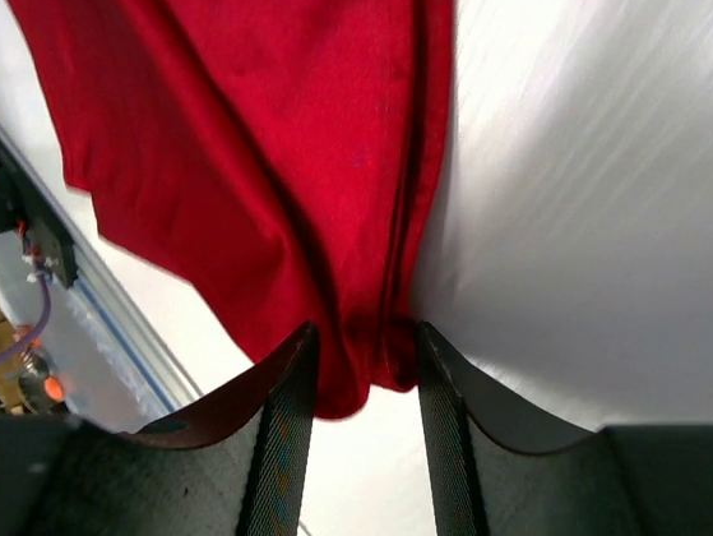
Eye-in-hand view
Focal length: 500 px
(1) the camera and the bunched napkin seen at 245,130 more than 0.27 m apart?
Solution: no
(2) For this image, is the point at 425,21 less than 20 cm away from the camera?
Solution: yes
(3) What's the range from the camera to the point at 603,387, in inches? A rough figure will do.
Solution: about 4 in
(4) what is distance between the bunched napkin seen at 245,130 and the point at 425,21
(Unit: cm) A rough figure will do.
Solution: about 8 cm
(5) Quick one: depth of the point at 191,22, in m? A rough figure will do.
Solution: about 0.16 m
